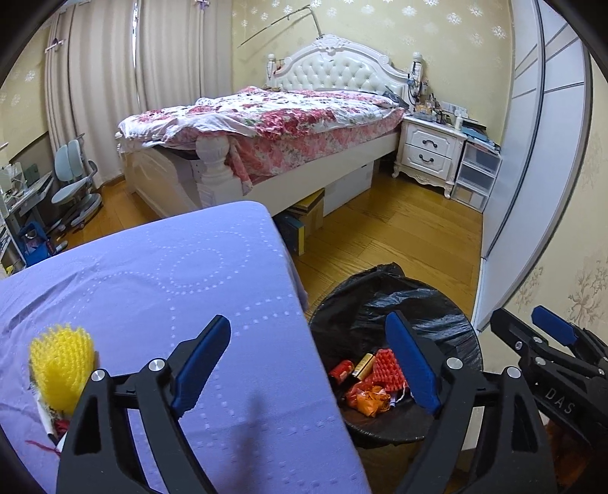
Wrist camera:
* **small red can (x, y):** (x=341, y=371)
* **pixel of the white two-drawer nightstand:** (x=429, y=150)
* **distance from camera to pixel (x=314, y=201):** 1.066 m
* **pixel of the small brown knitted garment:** no small brown knitted garment visible
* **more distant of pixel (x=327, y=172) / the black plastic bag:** pixel (x=327, y=172)
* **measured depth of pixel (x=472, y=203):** 1.508 m
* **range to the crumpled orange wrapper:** 0.276 m
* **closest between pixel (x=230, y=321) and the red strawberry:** can't see any red strawberry
